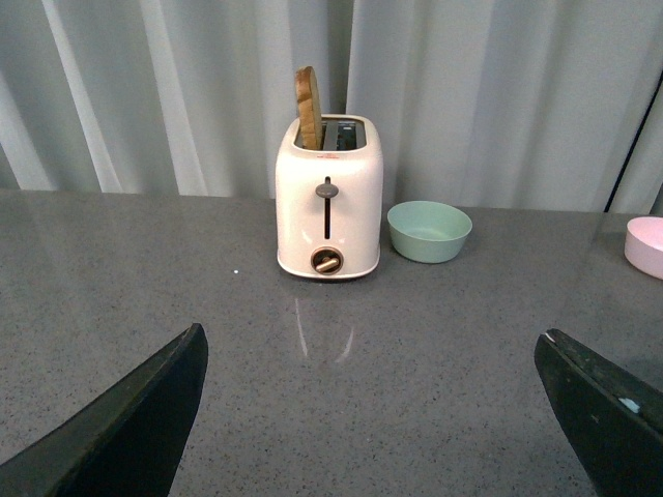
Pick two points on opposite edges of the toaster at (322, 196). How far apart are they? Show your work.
True size ≈ 12.3 cm
Edges: (276, 196), (381, 196)
Size in pixels = 381 − 276 = 105 px
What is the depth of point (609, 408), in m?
0.076
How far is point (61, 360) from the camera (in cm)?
41.5
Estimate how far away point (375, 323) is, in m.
0.471
